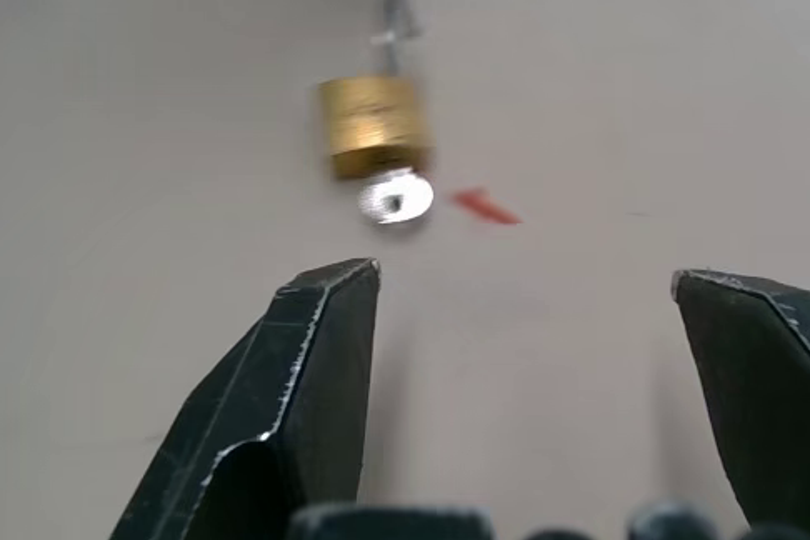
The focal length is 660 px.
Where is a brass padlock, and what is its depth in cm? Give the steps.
Pixel: (374, 112)
Edge pixels: (323, 113), (419, 101)
Apparent span = √((419 − 323)² + (113 − 101)²) = 97 px
Actual span ≈ 2.5 cm
Distance = focal length × actual span / apparent span = 660 × 2.5 / 97 = 17.0 cm
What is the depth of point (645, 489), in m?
0.12
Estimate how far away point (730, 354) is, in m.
0.09
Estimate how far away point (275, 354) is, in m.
0.07
